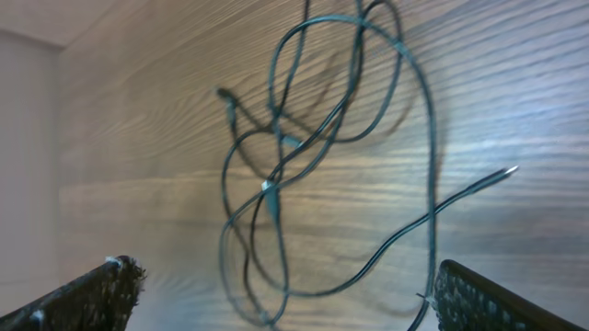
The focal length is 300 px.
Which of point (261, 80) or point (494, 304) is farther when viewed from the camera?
point (261, 80)

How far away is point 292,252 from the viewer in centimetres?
34.7

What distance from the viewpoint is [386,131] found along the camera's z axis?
0.933 ft

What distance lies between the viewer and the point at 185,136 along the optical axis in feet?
1.55

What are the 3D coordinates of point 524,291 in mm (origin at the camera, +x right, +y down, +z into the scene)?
(174, 95, 221)

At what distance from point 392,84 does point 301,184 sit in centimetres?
14.3

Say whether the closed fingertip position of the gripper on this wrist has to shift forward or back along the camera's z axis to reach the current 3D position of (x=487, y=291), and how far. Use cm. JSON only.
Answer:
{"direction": "back", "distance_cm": 2.2}

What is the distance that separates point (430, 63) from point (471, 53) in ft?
0.10

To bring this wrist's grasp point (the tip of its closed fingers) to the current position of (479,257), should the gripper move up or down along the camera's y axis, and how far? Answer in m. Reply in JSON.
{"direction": "down", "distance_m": 0.041}

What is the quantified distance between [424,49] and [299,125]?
0.483ft

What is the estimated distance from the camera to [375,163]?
0.953 feet

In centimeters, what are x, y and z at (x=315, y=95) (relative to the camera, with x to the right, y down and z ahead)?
(2.6, -7.6, 33.2)

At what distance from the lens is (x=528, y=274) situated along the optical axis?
219 mm

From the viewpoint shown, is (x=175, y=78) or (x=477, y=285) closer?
(x=477, y=285)

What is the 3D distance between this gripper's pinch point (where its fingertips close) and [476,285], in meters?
0.05

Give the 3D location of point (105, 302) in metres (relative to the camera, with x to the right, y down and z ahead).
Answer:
(-0.047, 0.035, 0.075)

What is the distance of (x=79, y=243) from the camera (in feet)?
2.37

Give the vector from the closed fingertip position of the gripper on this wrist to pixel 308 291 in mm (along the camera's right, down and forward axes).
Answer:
(19, 108, 238)

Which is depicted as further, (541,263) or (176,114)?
(176,114)

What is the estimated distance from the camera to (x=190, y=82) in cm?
46.7

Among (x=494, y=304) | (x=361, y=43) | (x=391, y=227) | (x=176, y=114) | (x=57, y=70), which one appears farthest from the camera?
(x=57, y=70)

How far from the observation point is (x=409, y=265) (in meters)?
0.27

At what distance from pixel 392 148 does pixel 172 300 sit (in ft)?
1.41

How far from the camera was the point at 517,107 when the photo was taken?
0.23 m

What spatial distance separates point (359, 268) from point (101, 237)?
0.60 meters

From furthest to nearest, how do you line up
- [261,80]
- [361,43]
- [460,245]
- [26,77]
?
1. [26,77]
2. [261,80]
3. [361,43]
4. [460,245]

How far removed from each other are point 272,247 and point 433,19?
29.2 cm
